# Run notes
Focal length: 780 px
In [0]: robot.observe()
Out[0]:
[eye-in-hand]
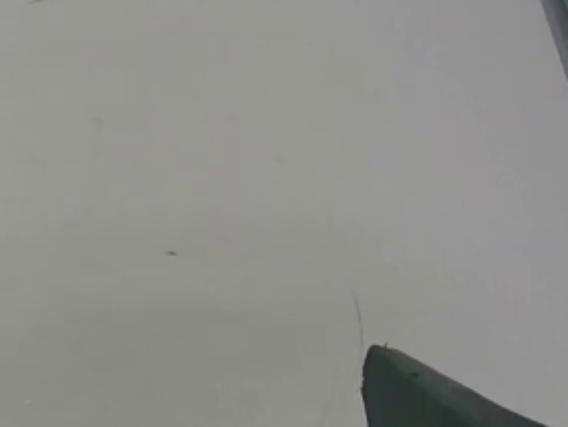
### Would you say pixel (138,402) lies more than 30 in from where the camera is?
No

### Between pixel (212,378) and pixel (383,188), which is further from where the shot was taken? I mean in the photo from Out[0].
Pixel (383,188), by depth.

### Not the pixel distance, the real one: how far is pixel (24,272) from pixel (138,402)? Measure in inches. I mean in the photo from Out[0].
Straight line: 3 in.

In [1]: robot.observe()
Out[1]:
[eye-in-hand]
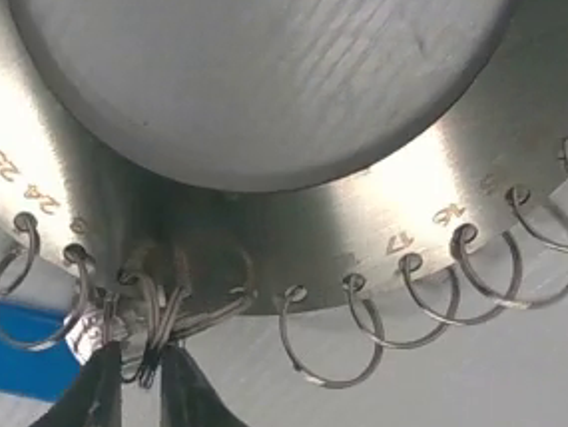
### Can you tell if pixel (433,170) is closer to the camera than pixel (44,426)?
No

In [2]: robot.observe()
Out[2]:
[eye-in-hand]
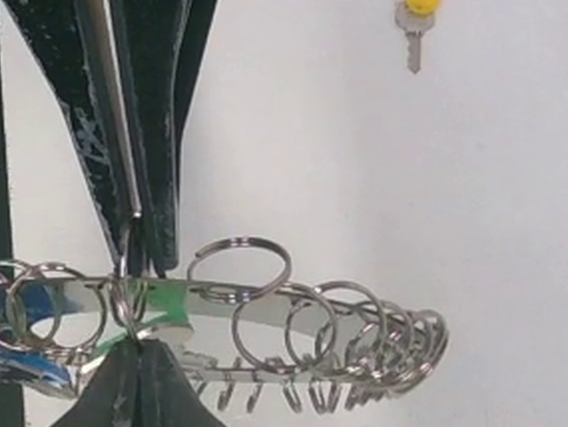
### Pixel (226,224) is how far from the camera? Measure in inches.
19 in or so.

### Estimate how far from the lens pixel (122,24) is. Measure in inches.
Maybe 5 in.

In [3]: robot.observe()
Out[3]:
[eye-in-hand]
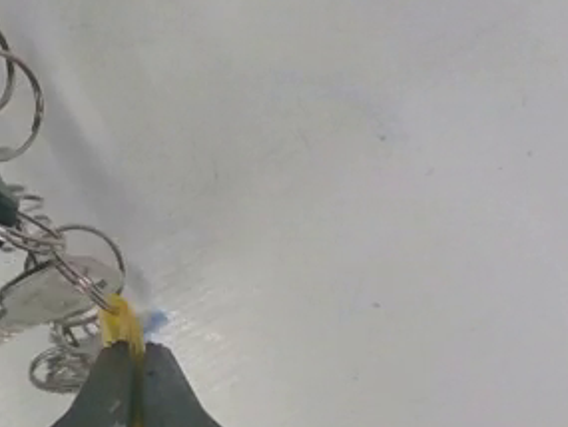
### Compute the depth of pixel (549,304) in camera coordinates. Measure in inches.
Roughly 17 in from the viewpoint.

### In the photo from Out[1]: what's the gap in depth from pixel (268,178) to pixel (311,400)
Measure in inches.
1 in.

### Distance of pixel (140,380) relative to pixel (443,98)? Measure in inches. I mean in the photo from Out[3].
Best guess: 12 in.

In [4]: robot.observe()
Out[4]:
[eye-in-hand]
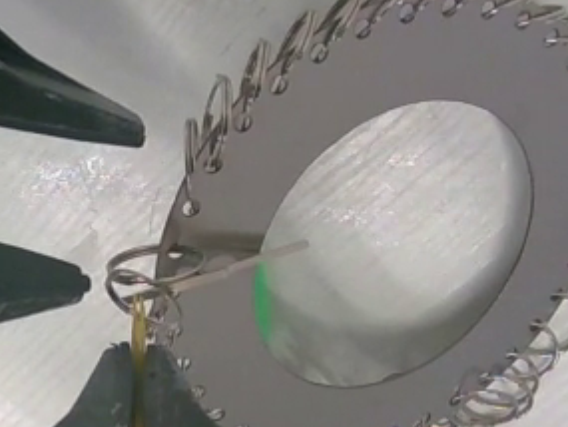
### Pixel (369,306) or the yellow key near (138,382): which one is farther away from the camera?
I'd go with pixel (369,306).

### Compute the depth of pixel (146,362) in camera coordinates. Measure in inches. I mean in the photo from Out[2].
About 5 in from the camera.

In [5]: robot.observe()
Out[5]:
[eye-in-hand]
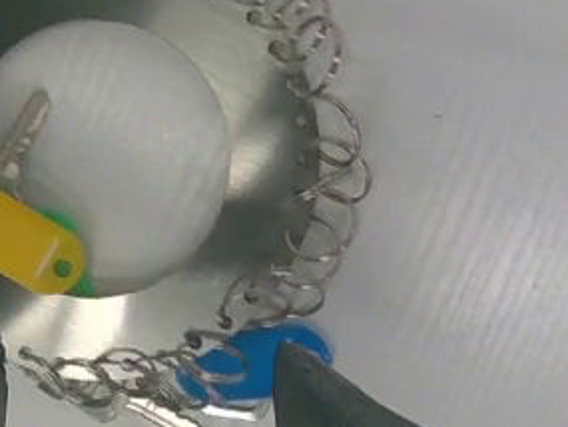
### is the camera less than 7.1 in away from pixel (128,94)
No

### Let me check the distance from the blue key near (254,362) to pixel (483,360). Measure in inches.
Close to 3 in.

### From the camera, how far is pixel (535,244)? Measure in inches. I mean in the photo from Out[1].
Estimated at 6 in.

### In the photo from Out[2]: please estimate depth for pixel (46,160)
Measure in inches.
The camera is 20 in from pixel (46,160).

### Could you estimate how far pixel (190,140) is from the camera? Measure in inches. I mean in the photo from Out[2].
About 20 in from the camera.

